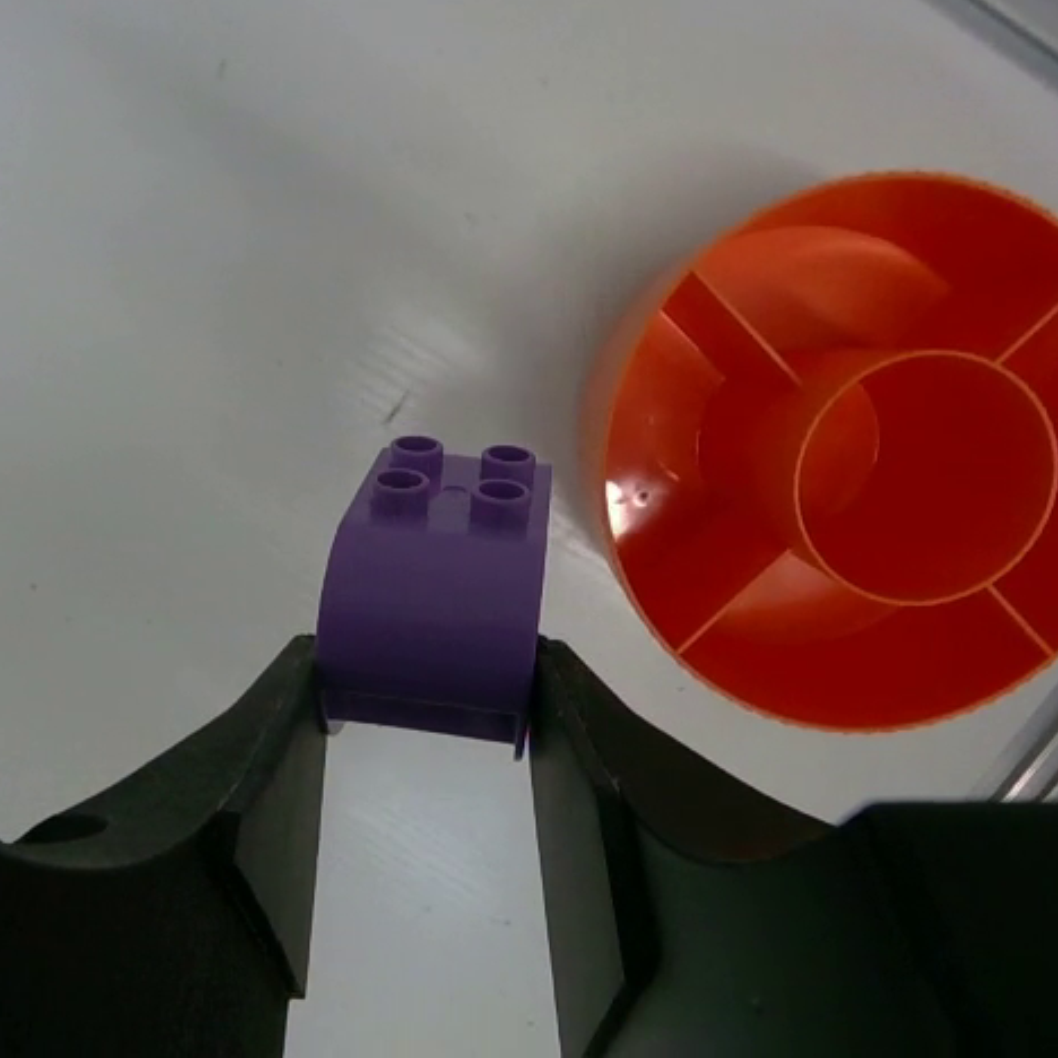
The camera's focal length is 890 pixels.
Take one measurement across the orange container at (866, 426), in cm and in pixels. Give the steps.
Real span ~ 15.7 cm
Edges: (739, 227), (1026, 674)
Span in pixels = sqrt((1026 - 739)**2 + (674 - 227)**2) = 531 px
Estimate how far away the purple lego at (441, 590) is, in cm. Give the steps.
Real span ~ 3.1 cm
Edges: (327, 578), (538, 601)
Span in pixels = sqrt((538 - 327)**2 + (601 - 578)**2) = 212 px
Depth = focal length * real span / span in pixels = 890 * 3.1 / 212 = 13.0 cm
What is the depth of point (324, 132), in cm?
31.1
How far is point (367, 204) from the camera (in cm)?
31.5
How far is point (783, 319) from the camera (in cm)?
29.2
